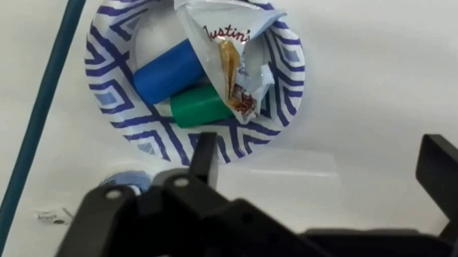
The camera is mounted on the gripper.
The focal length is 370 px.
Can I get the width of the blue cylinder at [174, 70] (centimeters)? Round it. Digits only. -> 3
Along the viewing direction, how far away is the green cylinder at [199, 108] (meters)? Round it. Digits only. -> 0.28
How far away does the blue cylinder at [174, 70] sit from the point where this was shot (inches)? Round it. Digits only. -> 10
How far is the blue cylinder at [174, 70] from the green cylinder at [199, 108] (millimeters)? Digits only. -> 36
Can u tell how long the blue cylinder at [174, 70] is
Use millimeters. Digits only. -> 50
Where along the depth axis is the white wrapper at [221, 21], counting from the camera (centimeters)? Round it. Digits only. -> 23
